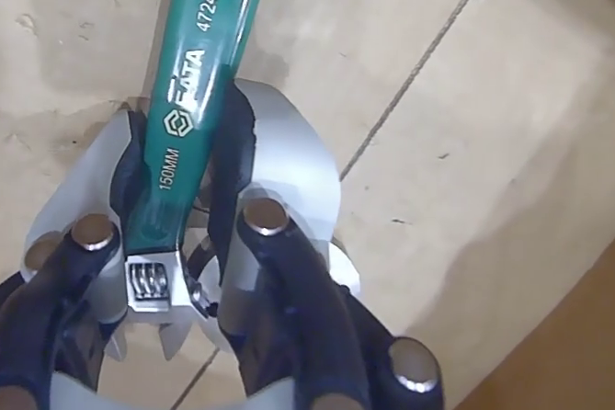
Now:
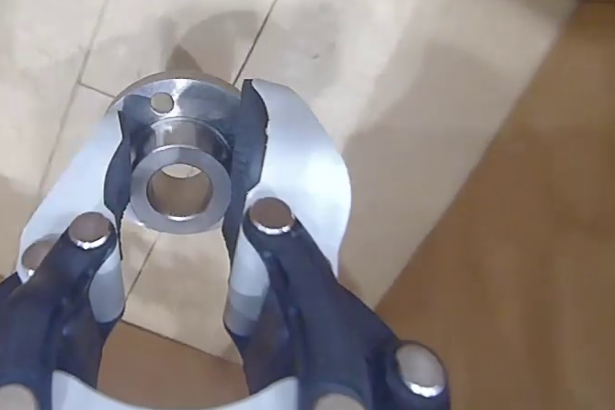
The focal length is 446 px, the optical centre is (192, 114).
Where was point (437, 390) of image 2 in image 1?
on the gripper
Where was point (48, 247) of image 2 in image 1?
on the gripper
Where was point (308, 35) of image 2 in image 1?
[428, 129]
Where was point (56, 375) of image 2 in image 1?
on the gripper
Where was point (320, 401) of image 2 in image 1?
on the gripper
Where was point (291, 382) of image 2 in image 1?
on the gripper
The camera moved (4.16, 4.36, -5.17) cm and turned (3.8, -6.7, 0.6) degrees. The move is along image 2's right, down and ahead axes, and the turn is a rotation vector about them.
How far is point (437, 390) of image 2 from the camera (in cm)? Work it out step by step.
Same point in image 1: it moves with the camera, so can't triangulate
Estimated depth ≈ 6.4 cm
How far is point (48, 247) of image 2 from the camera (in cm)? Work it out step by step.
Same point in image 1: it moves with the camera, so can't triangulate
Estimated depth ≈ 8.6 cm
